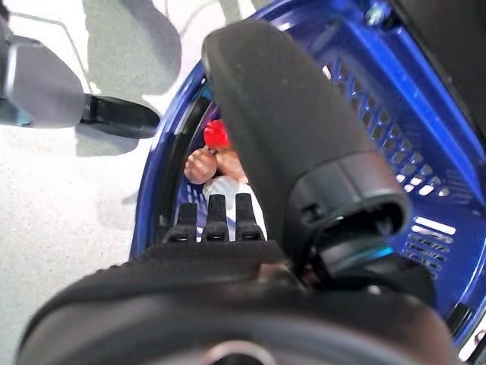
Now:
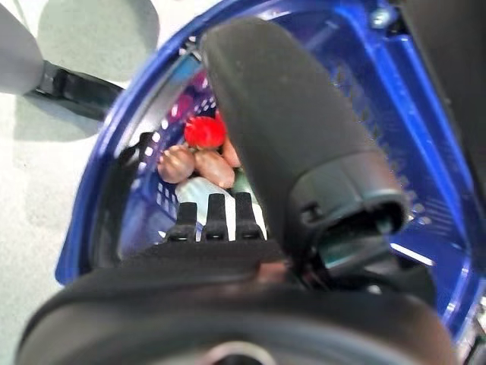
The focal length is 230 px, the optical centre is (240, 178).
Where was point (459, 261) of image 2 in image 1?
[481, 227]
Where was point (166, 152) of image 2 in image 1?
[190, 157]
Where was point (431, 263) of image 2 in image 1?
[455, 231]
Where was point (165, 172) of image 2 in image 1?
[192, 175]
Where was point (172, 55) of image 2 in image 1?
[194, 86]
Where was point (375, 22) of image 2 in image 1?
[370, 20]
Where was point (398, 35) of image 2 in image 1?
[393, 28]
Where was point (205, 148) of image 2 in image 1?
[224, 149]
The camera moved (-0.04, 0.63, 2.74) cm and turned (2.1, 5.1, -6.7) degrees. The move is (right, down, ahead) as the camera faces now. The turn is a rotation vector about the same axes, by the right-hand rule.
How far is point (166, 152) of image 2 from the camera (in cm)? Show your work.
In image 1: (190, 157)
Lens distortion: small
With the camera's turn undone = (190, 157) rotated by (-2.1, -5.1, 6.7) degrees = (171, 158)
Parallax in y = 158 − 152 = 6 px, too small to triangulate
Estimated depth ≈ 34.9 cm
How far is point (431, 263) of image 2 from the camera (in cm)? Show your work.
In image 1: (455, 231)
Lens distortion: small
With the camera's turn undone = (455, 231) rotated by (-2.1, -5.1, 6.7) degrees = (414, 258)
Parallax in x = 414 − 431 = -17 px
Pixels from centre = 414 − 240 = 174 px
Depth = (focal length × move right − pixels from centre × move ahead) / parallax = (230 × (-0.04) − 174 × 2.74) / (-17) = (-9.2 − 476.76) / (-17) = -485.96 / (-17) = 28.6 cm
